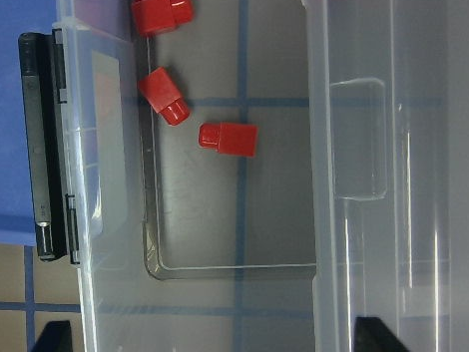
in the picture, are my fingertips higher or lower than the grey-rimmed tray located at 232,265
lower
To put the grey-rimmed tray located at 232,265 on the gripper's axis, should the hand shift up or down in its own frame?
down
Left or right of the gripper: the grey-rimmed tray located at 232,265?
right
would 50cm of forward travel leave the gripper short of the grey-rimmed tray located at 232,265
no
